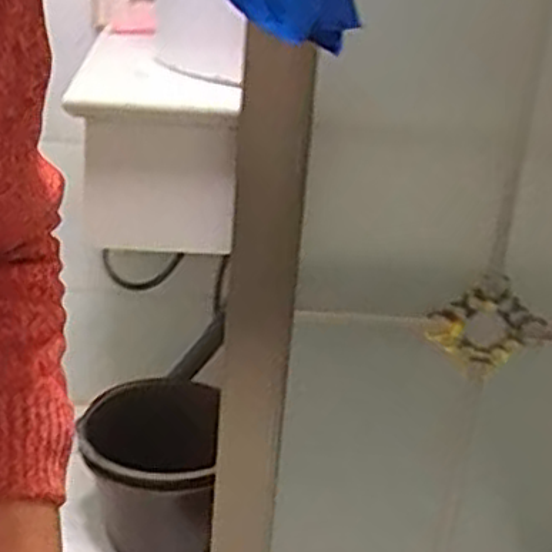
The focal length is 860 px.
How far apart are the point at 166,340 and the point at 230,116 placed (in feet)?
1.871

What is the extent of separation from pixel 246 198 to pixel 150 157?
122 millimetres

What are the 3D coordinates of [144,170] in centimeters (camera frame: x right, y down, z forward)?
(-14.2, -11.5, 92.6)

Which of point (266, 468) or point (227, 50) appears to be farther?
point (266, 468)

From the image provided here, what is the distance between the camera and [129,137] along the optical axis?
0.909m

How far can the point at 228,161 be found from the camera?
3.134 feet

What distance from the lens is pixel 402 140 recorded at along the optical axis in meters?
1.191

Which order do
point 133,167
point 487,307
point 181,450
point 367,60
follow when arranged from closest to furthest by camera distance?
point 133,167
point 487,307
point 367,60
point 181,450

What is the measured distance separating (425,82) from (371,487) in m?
0.646

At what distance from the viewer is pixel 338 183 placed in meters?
1.264

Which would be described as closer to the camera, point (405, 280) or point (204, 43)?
point (204, 43)

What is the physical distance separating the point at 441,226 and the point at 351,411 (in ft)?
1.132

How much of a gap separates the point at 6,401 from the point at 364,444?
42.69 inches

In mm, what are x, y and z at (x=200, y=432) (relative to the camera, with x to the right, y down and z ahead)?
(-122, 252, 1394)

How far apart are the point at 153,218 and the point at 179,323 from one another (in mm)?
506

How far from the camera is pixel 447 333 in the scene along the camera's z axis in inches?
40.19

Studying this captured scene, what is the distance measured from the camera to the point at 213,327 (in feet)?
4.580

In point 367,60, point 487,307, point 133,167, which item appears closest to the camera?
point 133,167

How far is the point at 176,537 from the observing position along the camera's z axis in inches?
47.56

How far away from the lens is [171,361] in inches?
55.46

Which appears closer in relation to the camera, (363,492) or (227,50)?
(227,50)

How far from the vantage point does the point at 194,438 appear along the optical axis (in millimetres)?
1396

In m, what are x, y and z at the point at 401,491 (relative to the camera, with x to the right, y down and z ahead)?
(0.192, 0.330, 1.353)
